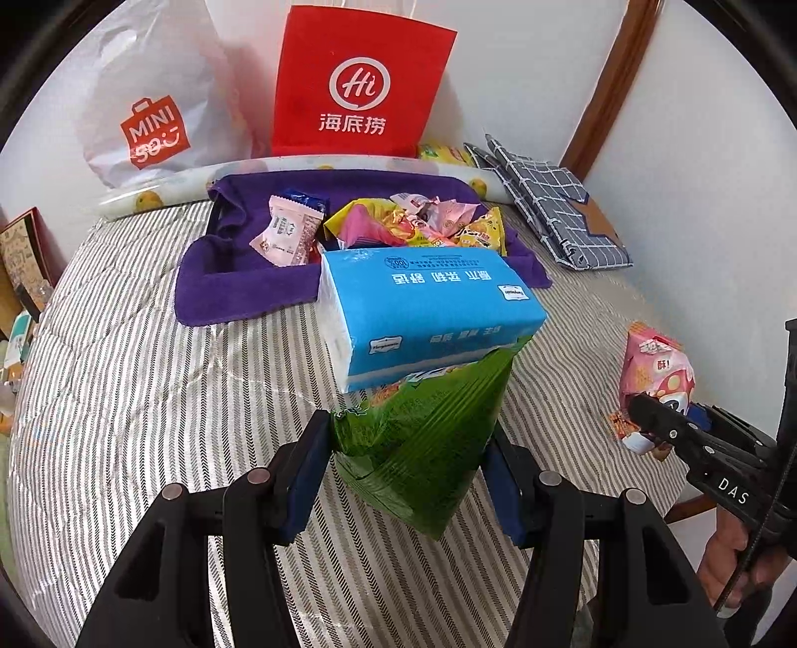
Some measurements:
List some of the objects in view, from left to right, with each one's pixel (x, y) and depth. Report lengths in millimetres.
- purple towel: [221, 278], 191 mm
- dark blue snack package: [319, 204], 257 mm
- yellow snack package: [377, 209], 258 mm
- blue tissue pack: [386, 315], 174 mm
- yellow snack package: [428, 152], 452 mm
- yellow snack package: [487, 231], 301 mm
- dark checkered cloth pouch: [543, 192], 482 mm

